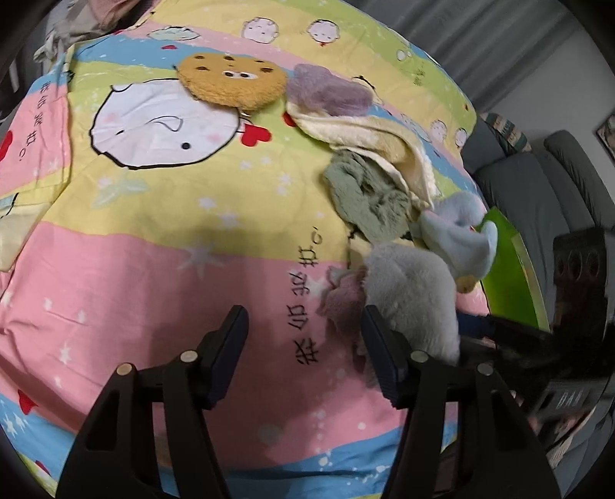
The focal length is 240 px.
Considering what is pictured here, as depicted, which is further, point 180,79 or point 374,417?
point 180,79

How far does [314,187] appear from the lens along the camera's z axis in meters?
0.20

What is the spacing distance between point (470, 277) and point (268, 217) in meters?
0.20

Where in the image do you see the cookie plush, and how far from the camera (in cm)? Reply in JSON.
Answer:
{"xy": [231, 81], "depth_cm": 16.7}

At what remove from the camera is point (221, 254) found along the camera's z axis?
134 millimetres

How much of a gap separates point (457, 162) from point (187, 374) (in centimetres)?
82.6

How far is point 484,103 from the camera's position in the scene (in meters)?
0.92

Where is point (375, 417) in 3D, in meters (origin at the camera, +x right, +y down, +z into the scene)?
(0.042, 0.104, 0.116)

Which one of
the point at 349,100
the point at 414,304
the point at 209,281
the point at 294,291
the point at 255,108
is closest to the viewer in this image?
the point at 414,304

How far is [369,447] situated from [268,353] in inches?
3.56

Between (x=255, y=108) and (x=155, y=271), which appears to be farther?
(x=255, y=108)

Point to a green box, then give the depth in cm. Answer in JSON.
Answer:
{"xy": [507, 276], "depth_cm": 24.1}

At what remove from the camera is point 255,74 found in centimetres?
18.8

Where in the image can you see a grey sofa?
[538,200]

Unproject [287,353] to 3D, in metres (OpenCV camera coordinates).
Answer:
(-0.011, 0.055, 0.121)

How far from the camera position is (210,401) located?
0.197 feet

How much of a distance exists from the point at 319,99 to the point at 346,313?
0.20 metres

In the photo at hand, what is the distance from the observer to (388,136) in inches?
7.26

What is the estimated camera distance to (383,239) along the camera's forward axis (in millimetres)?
201

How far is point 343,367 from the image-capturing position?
12.9cm

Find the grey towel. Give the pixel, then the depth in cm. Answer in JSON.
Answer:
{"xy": [411, 292], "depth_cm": 10.4}
